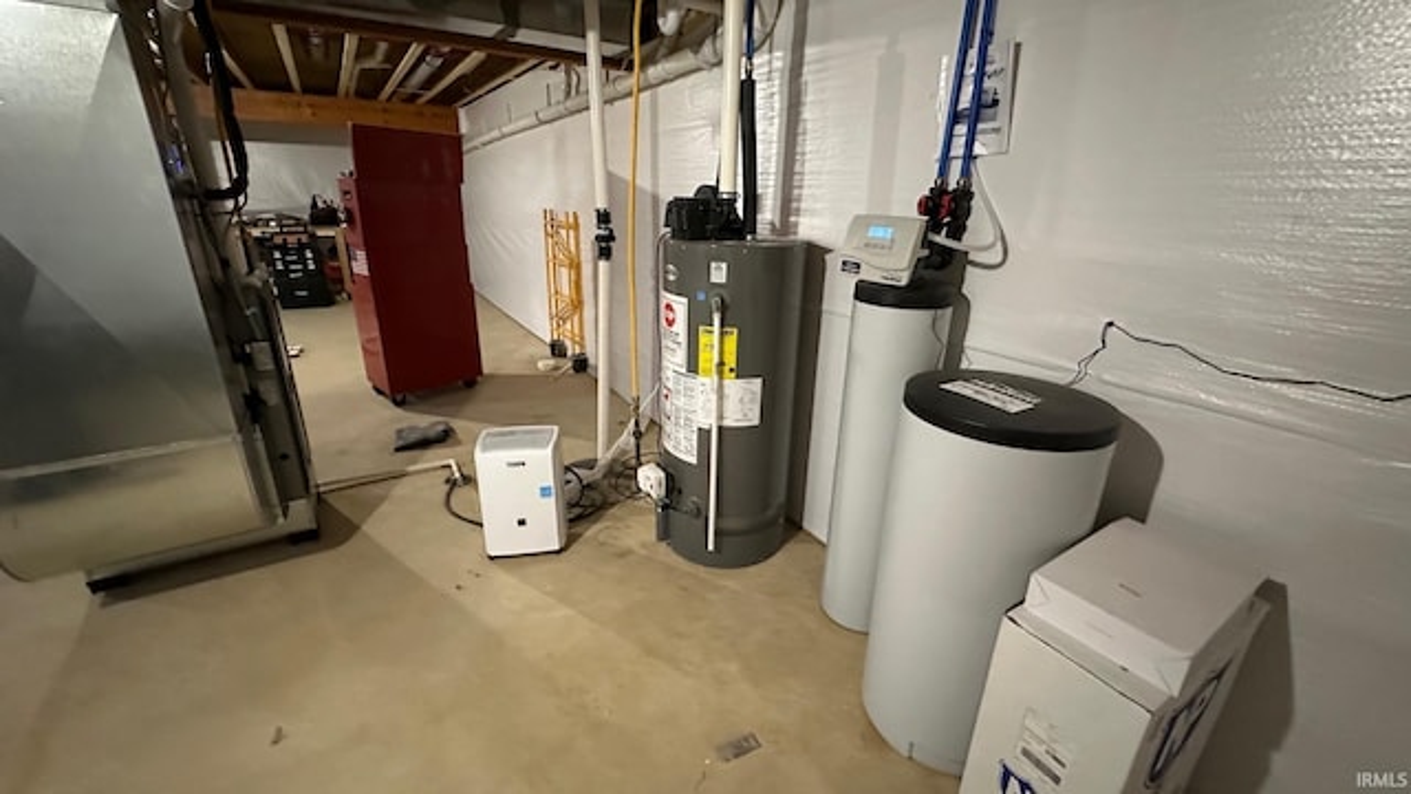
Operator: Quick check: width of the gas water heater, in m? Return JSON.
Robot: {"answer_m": 0.49}
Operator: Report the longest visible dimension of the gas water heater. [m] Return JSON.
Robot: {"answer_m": 1.22}
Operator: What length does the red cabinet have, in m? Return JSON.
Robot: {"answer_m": 1.67}
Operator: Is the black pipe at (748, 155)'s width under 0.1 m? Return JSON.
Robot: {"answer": true}
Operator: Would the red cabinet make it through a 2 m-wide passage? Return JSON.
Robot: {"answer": true}
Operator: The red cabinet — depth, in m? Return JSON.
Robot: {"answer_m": 4.24}
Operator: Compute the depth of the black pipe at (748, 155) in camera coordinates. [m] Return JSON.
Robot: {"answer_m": 2.55}
